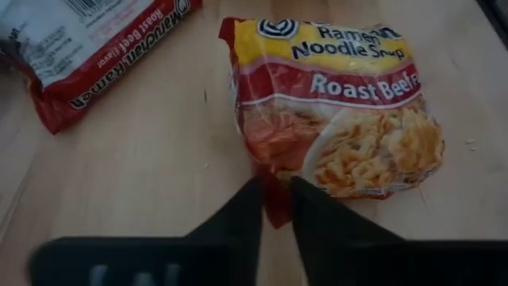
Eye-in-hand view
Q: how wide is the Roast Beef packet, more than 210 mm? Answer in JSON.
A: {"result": false}
